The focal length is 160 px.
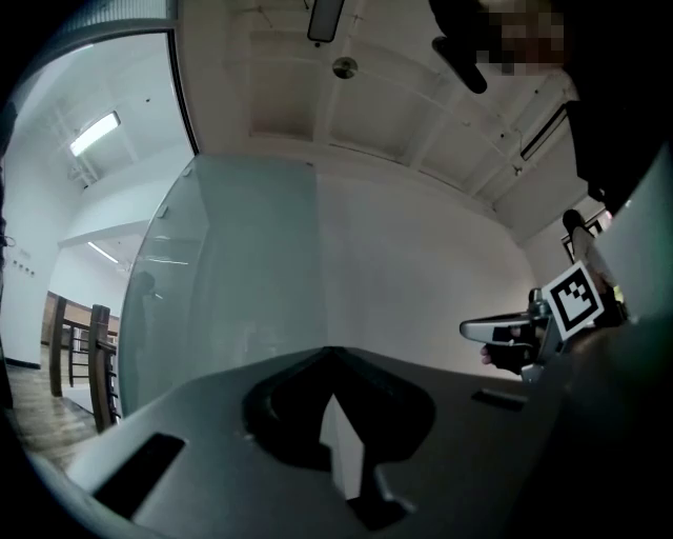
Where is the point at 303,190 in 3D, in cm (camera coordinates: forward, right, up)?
(90.6, -20.2, 49.7)

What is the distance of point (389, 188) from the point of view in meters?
1.447

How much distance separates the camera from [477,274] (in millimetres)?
1326

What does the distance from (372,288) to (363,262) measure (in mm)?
180

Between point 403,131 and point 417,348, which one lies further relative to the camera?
point 403,131

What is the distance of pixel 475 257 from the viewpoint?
4.672 ft

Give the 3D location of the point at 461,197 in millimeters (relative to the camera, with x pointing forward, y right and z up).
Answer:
(2363, 2334, 1372)

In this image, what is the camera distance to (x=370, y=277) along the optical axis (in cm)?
98.0

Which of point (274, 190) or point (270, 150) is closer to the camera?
point (274, 190)

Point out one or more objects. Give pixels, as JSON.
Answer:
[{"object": "glass door", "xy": [232, 274]}]

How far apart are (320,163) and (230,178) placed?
1.241m

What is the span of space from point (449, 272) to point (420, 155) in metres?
1.895

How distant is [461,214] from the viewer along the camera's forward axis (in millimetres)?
1690

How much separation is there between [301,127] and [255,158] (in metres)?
1.482

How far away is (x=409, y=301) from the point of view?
0.990m

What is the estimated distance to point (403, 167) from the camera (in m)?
2.132

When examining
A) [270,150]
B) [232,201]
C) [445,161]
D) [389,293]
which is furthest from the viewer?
[445,161]

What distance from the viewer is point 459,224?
1562 mm
